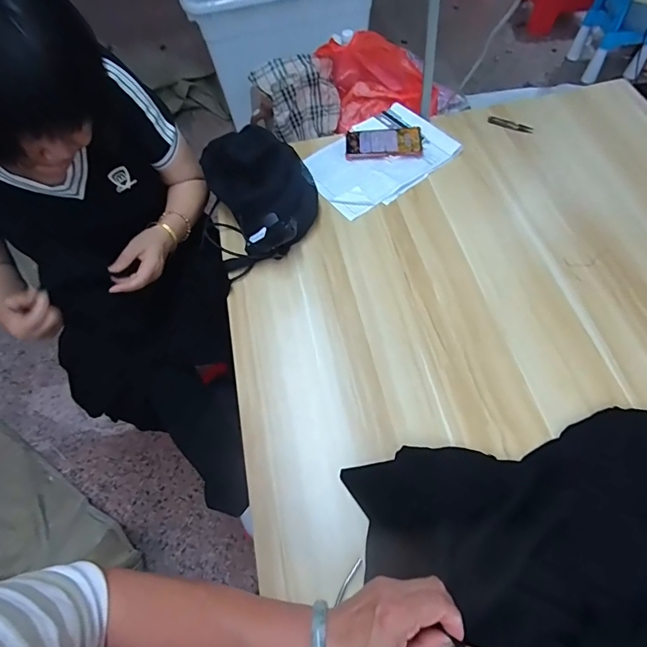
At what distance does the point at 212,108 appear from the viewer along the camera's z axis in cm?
224.8

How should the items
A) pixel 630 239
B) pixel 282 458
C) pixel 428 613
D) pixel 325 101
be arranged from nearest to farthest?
pixel 428 613, pixel 282 458, pixel 630 239, pixel 325 101

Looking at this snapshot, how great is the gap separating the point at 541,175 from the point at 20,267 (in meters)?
1.090

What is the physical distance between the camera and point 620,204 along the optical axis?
0.839 metres

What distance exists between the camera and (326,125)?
103.2cm

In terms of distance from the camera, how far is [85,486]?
136.3 centimetres

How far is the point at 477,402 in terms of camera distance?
65.3 cm

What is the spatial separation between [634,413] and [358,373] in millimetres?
408

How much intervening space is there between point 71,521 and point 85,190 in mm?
1076

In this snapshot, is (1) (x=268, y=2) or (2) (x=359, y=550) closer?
(2) (x=359, y=550)

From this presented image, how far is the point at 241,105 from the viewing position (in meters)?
1.823

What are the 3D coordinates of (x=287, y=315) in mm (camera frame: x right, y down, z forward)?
(-65, -14, 752)

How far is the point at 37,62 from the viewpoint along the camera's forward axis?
0.444 metres

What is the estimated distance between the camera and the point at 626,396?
0.633m

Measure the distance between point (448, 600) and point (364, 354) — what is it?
1.334 feet

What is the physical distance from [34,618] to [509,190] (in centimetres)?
95.2

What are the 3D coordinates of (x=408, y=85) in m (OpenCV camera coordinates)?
(0.213, -0.598, 1.051)

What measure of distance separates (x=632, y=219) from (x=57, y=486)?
1.733 m

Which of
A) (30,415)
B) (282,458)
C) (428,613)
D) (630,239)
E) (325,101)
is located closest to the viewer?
(428,613)

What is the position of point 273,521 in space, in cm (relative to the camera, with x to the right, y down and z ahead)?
(-7.1, 28.0, 59.3)

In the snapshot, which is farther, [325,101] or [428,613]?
[325,101]

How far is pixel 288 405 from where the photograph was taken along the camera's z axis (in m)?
0.675
